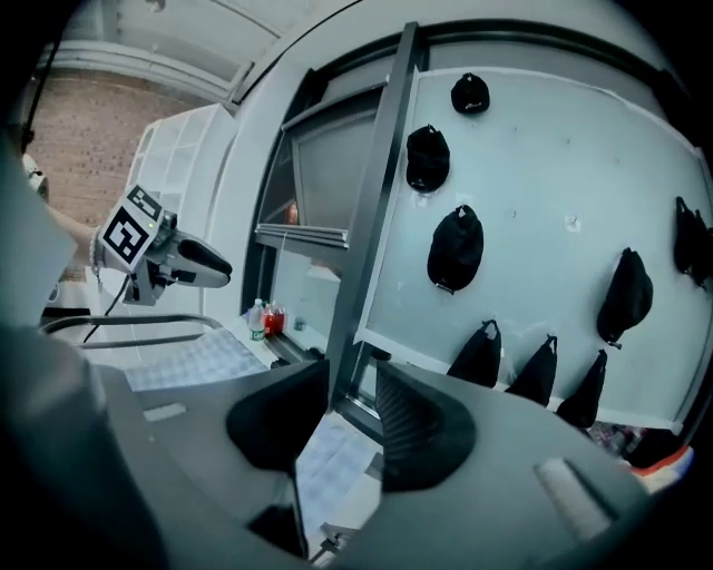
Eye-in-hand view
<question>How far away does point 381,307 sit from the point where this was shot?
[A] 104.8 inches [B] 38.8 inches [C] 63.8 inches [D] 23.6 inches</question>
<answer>[D] 23.6 inches</answer>
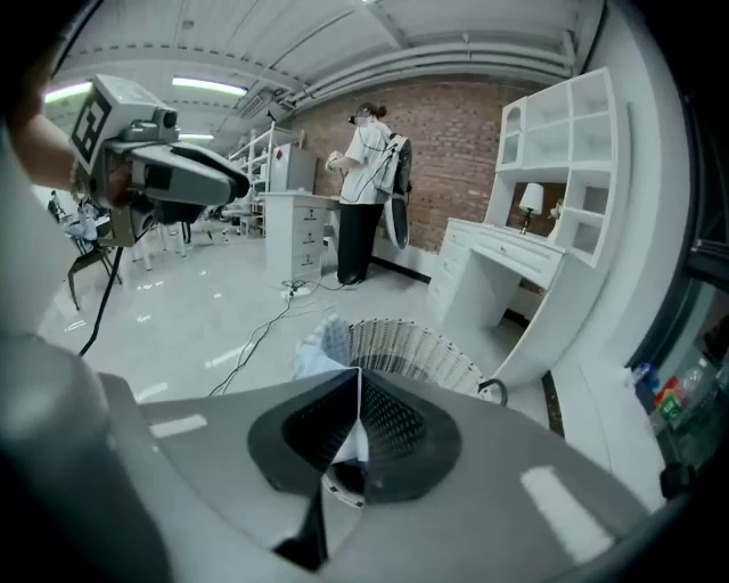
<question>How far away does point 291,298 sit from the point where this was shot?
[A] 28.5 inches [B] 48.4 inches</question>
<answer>[B] 48.4 inches</answer>
